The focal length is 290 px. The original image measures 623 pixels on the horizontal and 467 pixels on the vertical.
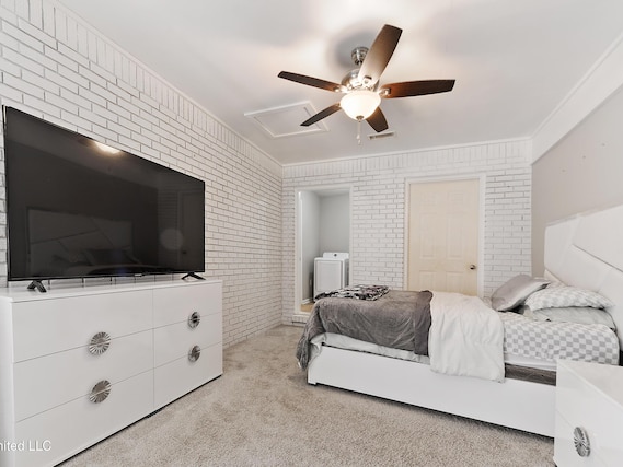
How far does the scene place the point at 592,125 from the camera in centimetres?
228

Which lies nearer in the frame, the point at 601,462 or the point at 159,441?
the point at 601,462

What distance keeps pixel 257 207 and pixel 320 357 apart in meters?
2.26

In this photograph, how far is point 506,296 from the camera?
2.39m

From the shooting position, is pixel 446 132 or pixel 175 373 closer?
pixel 175 373

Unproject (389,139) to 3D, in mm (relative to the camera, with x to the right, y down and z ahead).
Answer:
(977, -1187, 3630)

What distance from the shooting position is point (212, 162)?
10.1 ft

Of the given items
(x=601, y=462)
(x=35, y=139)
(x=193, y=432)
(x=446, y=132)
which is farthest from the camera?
(x=446, y=132)

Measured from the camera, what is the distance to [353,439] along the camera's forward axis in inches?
67.0

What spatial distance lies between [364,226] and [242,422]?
2.99 m

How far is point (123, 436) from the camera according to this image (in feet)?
5.38

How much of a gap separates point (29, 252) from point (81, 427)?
951 millimetres

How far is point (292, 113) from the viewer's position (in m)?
2.92

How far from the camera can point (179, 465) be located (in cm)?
145

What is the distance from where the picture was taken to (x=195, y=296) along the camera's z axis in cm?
224

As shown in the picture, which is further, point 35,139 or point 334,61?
point 334,61

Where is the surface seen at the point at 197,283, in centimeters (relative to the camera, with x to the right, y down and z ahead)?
(-91, 40, 227)

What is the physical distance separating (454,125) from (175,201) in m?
3.01

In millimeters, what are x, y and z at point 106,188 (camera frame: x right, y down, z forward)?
(-1282, -281, 1761)

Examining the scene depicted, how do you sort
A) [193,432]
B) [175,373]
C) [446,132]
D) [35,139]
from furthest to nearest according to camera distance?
[446,132]
[175,373]
[193,432]
[35,139]

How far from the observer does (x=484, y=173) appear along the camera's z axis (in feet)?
12.2

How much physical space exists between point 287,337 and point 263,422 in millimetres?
1889

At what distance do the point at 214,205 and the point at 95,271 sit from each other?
1.50 metres
